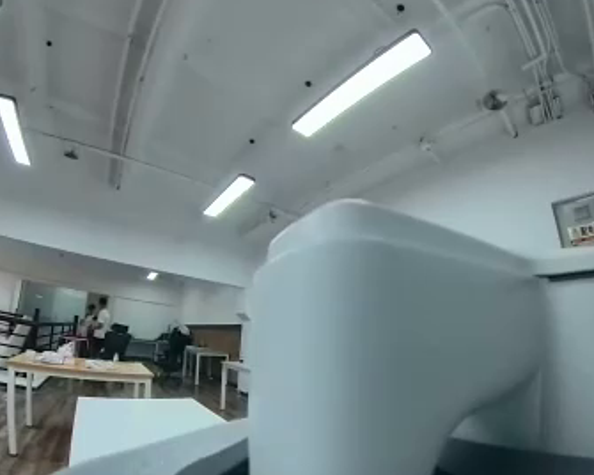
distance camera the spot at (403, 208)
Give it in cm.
287.7cm

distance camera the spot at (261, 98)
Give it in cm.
250.4cm

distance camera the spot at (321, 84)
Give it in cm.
229.1cm

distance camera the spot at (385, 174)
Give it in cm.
308.2cm

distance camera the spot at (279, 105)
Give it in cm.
257.0cm

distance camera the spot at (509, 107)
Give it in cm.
182.9cm

